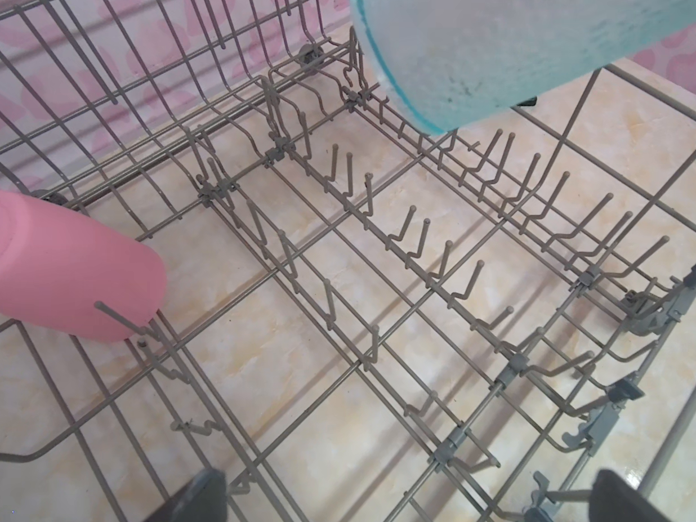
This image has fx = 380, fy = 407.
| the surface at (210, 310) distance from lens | 0.366m |
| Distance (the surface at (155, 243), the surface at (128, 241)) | 0.102m |
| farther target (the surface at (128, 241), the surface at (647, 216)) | the surface at (647, 216) |
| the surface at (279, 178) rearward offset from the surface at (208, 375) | 0.093m |
